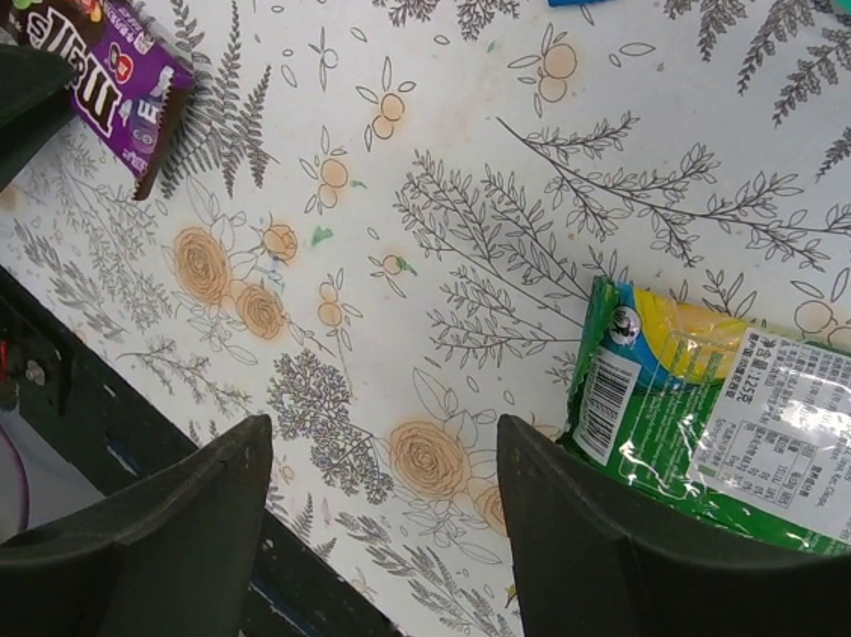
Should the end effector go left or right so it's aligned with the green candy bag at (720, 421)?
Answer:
right
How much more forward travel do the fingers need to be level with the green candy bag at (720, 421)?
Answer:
1.4 centimetres
